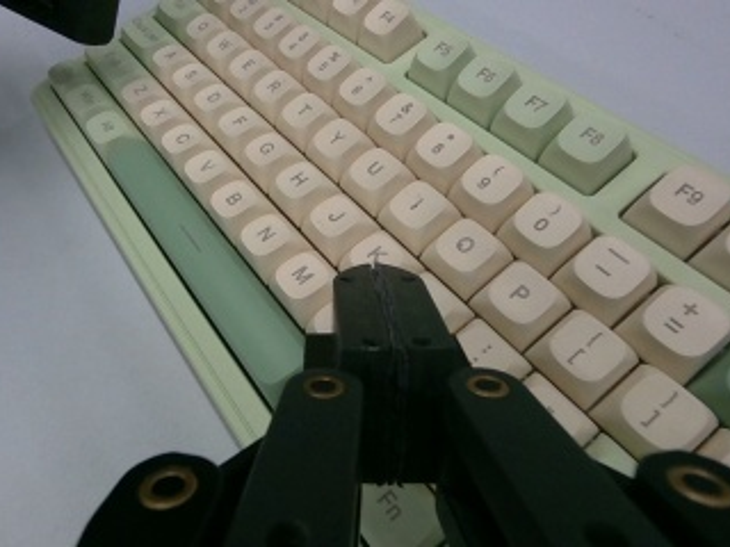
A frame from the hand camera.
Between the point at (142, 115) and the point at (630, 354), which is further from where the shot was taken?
point at (142, 115)

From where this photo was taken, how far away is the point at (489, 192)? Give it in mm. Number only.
138

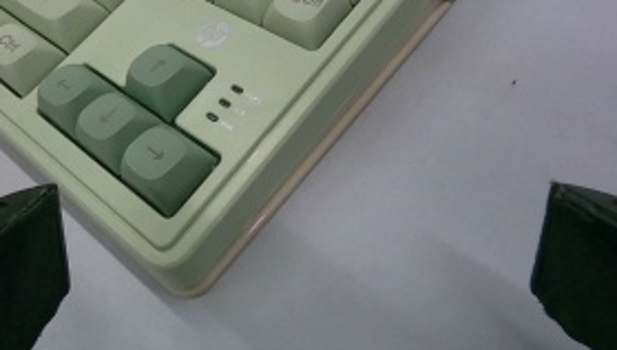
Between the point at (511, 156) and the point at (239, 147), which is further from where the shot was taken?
point at (511, 156)

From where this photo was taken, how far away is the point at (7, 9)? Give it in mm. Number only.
147

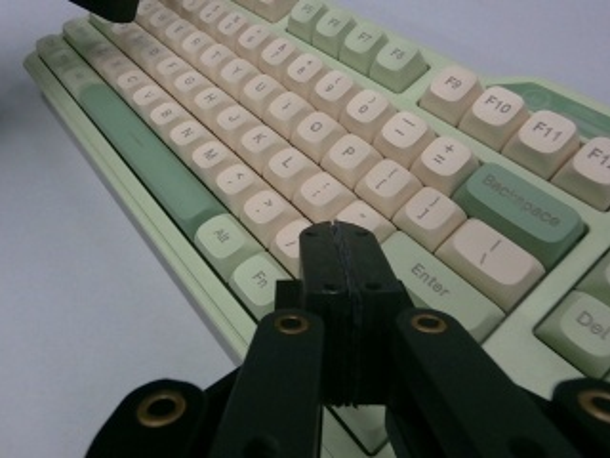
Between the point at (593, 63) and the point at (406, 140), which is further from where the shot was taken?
point at (593, 63)

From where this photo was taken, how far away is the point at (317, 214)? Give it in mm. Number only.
146

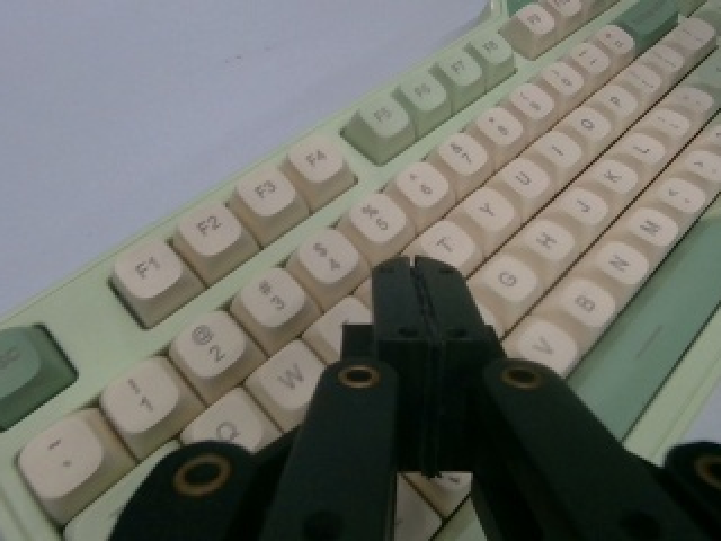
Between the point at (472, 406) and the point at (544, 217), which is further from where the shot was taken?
point at (544, 217)

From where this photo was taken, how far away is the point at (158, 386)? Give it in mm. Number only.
112

